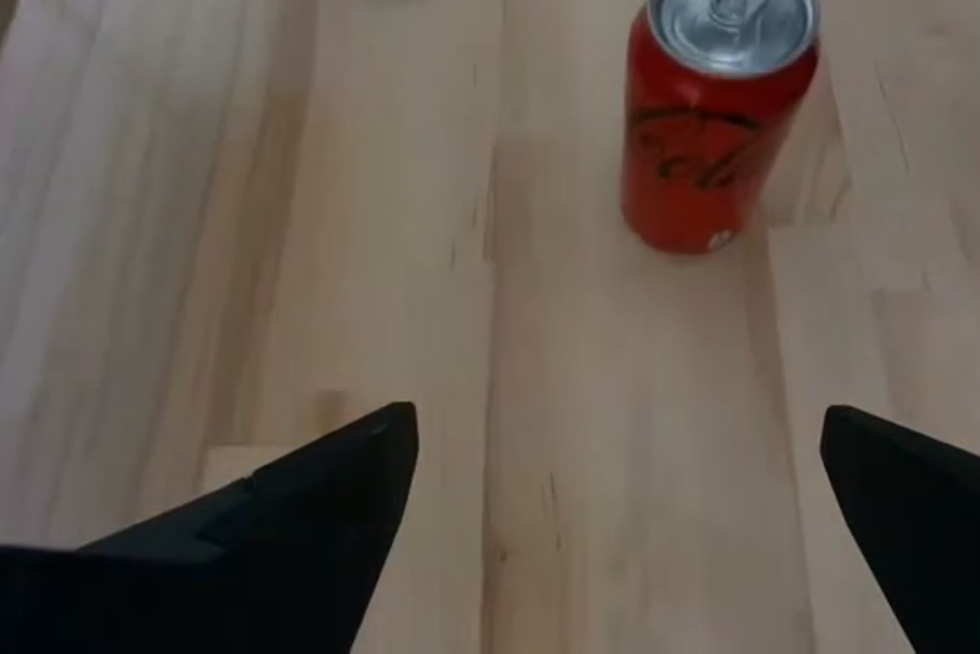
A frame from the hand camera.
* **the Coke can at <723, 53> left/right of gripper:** right
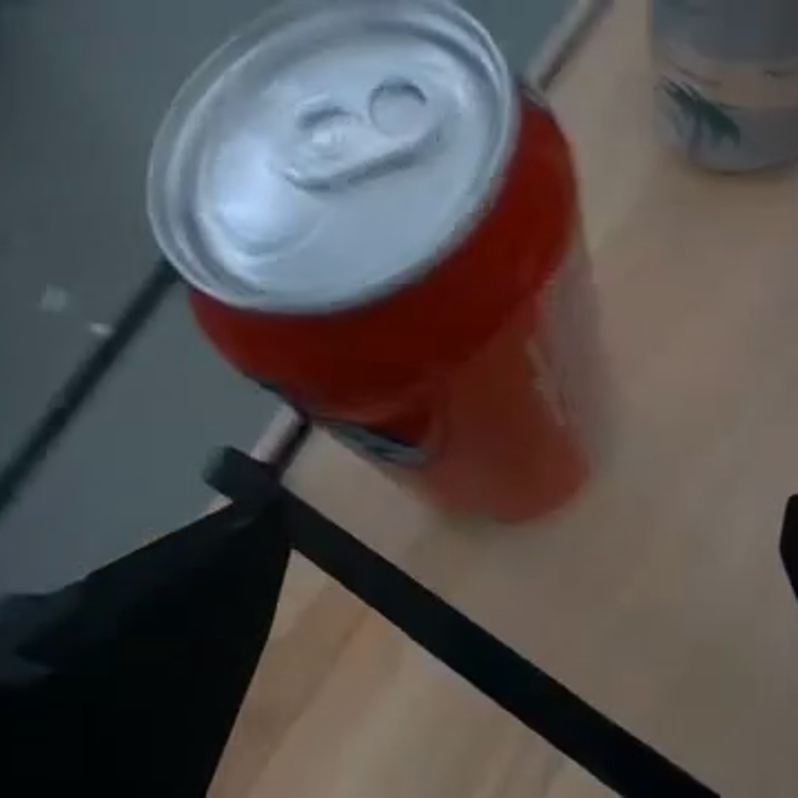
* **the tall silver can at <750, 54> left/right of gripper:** right
